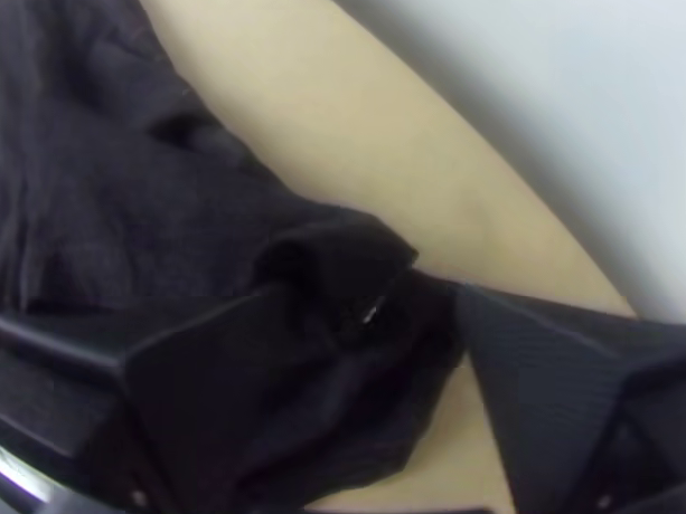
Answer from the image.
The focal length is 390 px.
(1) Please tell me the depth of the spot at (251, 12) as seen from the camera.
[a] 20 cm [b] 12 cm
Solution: a
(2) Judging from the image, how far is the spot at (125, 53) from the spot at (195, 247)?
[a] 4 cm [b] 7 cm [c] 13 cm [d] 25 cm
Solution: c
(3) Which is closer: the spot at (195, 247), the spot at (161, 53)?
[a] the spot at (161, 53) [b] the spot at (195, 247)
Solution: b
